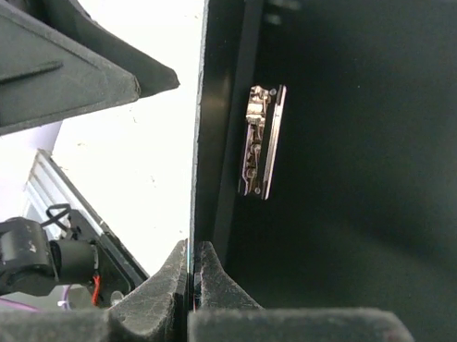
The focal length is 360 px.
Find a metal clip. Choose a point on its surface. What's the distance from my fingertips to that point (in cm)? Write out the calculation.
Where the fingertips would meet: at (197, 249), depth: about 14.9 cm
Metal clip: at (265, 102), depth: about 30.8 cm
Ahead = object depth - fingertip depth = 30.8 - 14.9 = 15.9 cm
Right of the fingertips: about 5.2 cm
Down from the fingertips: about -10.4 cm
Distance = sqrt(ahead^2 + right^2 + down^2) = sqrt(15.9^2 + 5.2^2 + (-10.4)^2) = 19.7 cm
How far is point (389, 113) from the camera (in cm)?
26.5
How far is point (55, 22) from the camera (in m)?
0.248
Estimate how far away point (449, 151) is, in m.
0.244
